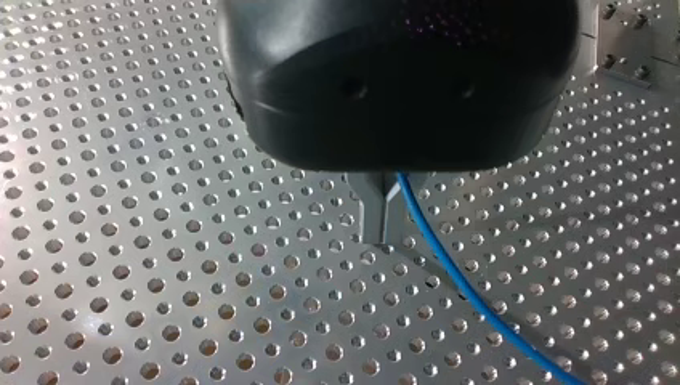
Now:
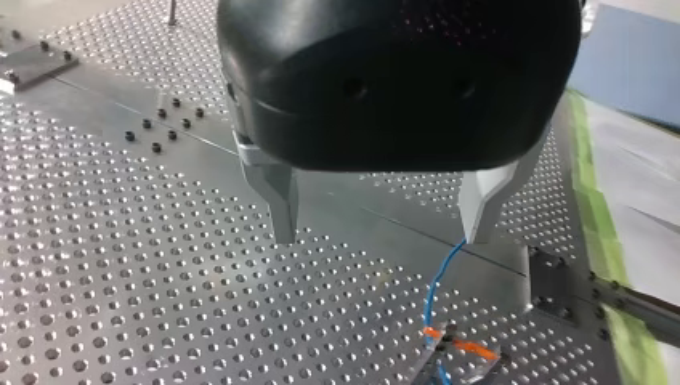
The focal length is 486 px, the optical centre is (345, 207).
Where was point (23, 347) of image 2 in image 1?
[21, 107]
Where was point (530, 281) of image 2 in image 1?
[597, 41]
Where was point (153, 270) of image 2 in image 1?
[151, 37]
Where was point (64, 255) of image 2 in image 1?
[58, 26]
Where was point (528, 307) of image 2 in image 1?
[592, 68]
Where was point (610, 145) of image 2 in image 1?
out of view
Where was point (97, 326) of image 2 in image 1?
[94, 88]
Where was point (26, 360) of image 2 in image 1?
[25, 119]
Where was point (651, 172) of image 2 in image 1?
out of view
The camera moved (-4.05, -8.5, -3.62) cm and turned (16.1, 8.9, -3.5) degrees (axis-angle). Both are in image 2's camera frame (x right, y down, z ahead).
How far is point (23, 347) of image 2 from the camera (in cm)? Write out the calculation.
Match in image 1: (21, 107)
Lens distortion: small
Corrected for the turn = (21, 107) rotated by (-16.1, -8.9, 3.5) degrees = (-88, 217)
Parallax in y = 217 - 347 = -130 px
Pixels from centre = 217 - 207 = 10 px
Depth = (focal length · move down - pixels from centre · move ahead) / parallax = (486 · (-8.5) - 10 · (-3.62)) / (-130) = (-4131 - (-36.2)) / (-130) = -4094.8 / (-130) = 31.5 cm
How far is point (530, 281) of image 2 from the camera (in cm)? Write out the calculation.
Match in image 1: (597, 41)
Lens distortion: small
Corrected for the turn = (597, 41) rotated by (-16.1, -8.9, 3.5) degrees = (503, 201)
Parallax in y = 201 - 281 = -80 px
Pixels from centre = 201 - 207 = -6 px
Depth = (focal length · move down - pixels from centre · move ahead) / parallax = (486 · (-8.5) - (-6) · (-3.62)) / (-80) = (-4131 - 21.72) / (-80) = -4152.72 / (-80) = 51.9 cm
